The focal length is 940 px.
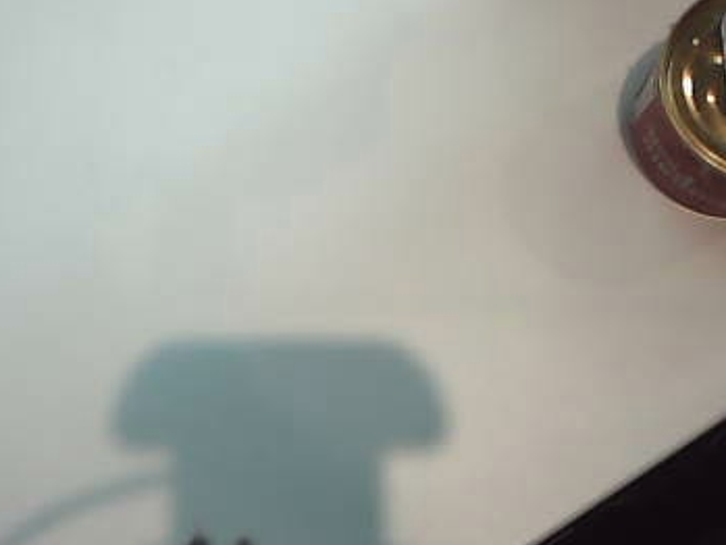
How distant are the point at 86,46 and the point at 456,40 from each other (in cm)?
11.4

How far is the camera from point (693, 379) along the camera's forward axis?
0.840 feet

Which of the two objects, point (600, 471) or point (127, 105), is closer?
point (600, 471)

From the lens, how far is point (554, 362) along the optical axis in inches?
10.19

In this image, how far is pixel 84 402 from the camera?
0.867 feet

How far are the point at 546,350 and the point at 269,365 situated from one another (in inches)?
2.96

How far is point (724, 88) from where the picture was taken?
232mm

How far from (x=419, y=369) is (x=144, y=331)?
0.08 metres

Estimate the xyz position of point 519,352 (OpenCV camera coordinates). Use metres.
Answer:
(0.042, 0.021, 0.260)

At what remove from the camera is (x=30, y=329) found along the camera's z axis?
10.58 inches

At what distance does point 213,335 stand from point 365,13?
10.6 cm

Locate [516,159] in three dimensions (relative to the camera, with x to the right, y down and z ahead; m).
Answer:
(0.044, -0.032, 0.270)

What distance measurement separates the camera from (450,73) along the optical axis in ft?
0.90

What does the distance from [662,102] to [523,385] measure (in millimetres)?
82

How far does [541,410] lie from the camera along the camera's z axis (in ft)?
0.84

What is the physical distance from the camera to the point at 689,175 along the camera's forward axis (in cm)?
24.3

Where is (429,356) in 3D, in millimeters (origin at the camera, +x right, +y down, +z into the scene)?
(18, 23, 261)

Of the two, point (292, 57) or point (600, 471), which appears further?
point (292, 57)

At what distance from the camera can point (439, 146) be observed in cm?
27.1

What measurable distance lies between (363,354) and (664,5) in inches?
5.27
